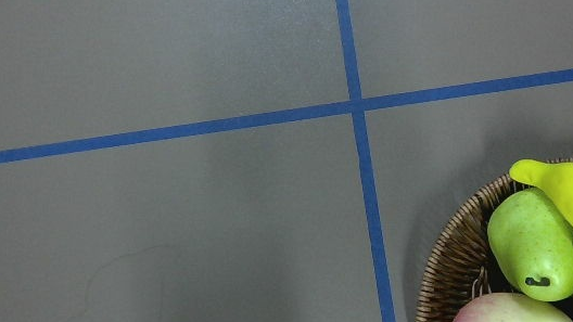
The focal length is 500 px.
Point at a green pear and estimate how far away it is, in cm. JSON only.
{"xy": [535, 245], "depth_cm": 29.6}
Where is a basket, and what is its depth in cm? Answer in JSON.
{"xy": [460, 271], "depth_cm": 36.4}
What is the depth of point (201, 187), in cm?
39.9
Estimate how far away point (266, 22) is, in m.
0.416
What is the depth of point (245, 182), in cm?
39.8
